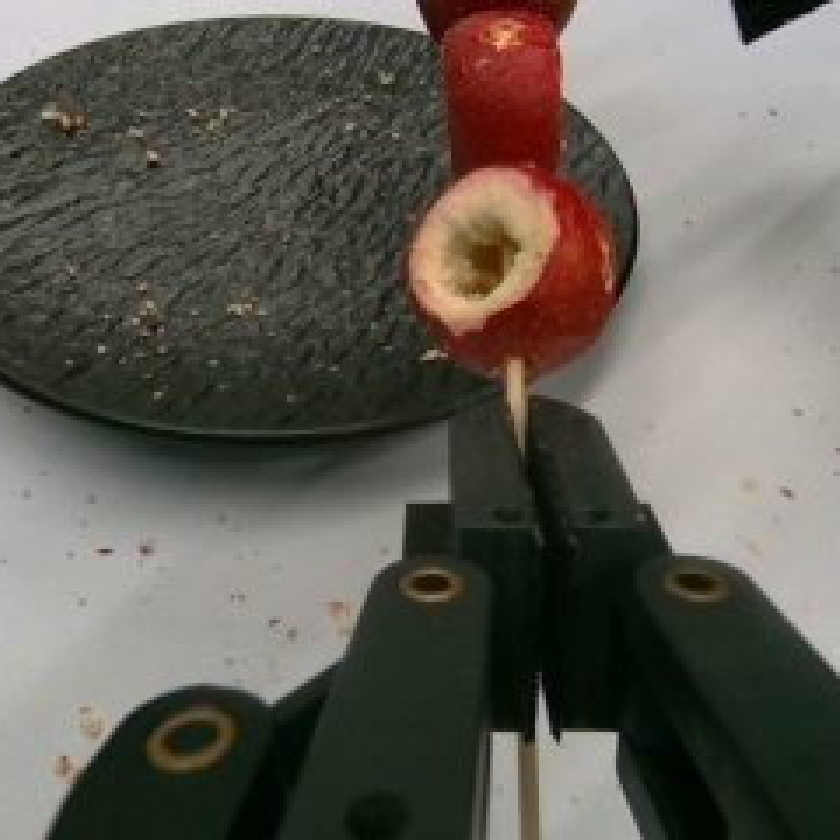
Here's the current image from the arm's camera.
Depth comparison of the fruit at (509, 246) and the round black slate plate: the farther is the round black slate plate.
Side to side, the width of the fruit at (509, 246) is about 2.7 cm.
